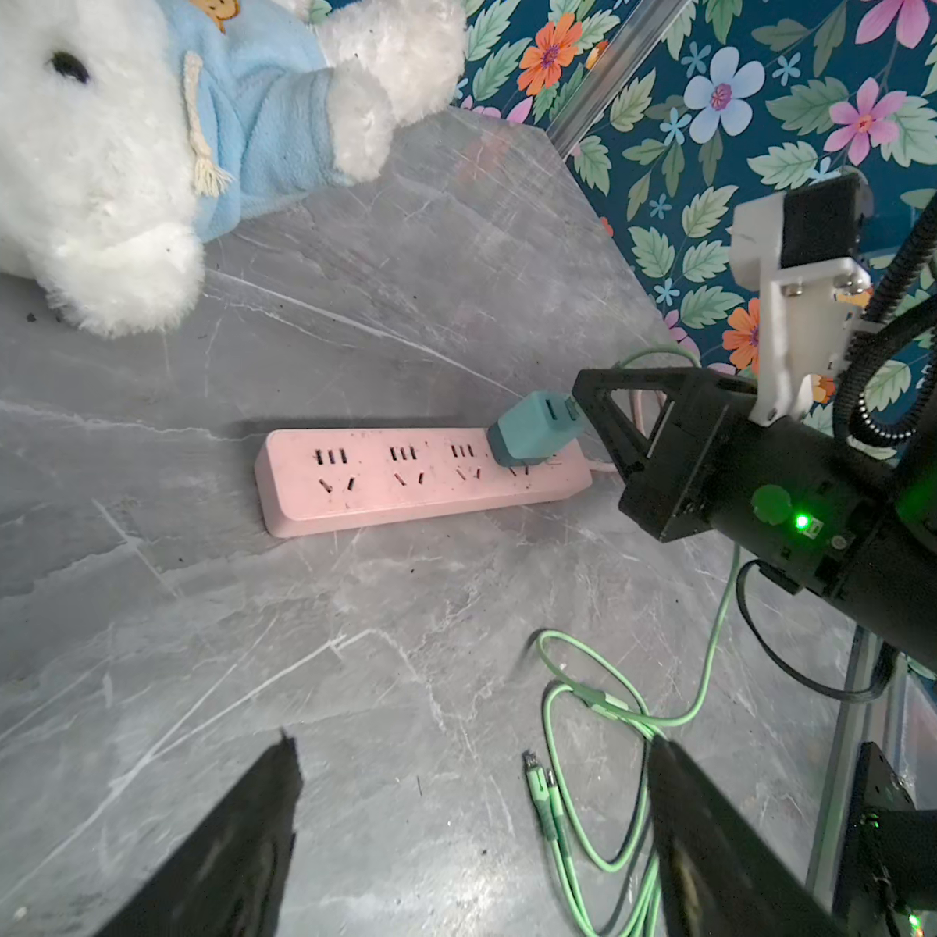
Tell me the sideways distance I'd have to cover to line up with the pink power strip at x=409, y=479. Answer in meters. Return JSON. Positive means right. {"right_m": -0.040}
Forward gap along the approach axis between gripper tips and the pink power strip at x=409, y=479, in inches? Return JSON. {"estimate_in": 7.4}
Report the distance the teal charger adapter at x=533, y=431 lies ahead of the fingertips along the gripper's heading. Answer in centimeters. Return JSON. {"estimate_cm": 21.9}
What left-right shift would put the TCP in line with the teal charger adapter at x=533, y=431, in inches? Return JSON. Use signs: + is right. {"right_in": 1.1}
